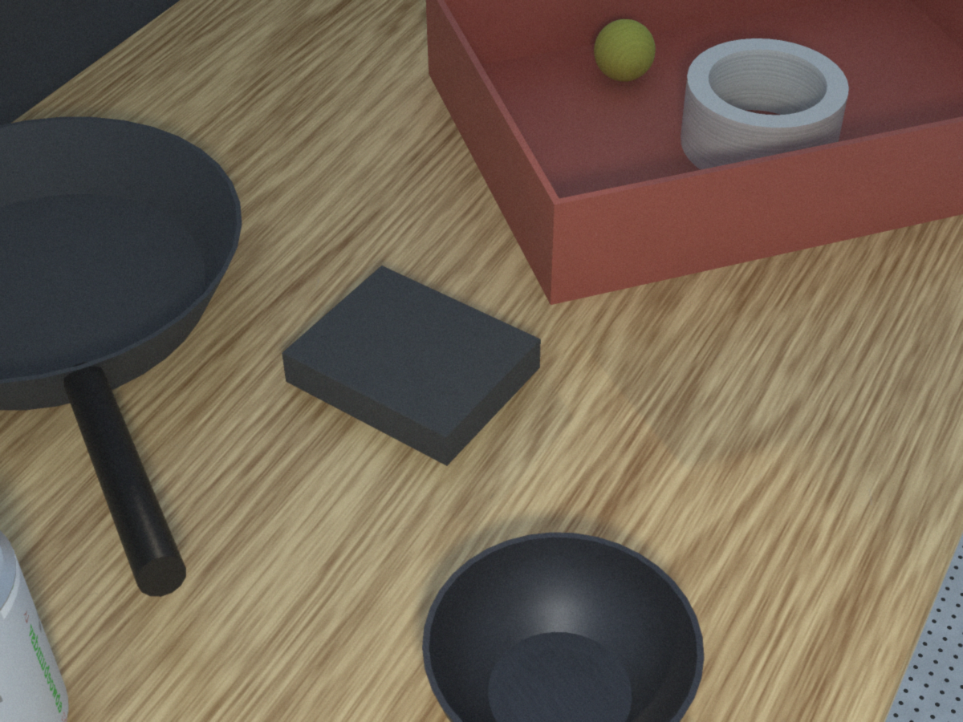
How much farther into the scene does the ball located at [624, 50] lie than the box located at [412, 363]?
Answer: about 20.2 cm
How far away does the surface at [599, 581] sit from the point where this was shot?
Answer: about 66.7 cm
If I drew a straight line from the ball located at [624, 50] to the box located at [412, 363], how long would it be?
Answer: about 32.4 cm
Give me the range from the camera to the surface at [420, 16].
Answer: about 107.5 cm
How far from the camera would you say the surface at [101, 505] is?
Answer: about 73.3 cm
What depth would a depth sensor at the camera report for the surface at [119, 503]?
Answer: about 65.0 cm
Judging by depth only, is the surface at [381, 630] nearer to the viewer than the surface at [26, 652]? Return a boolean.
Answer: false
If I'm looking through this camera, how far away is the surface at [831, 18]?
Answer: about 106.4 cm
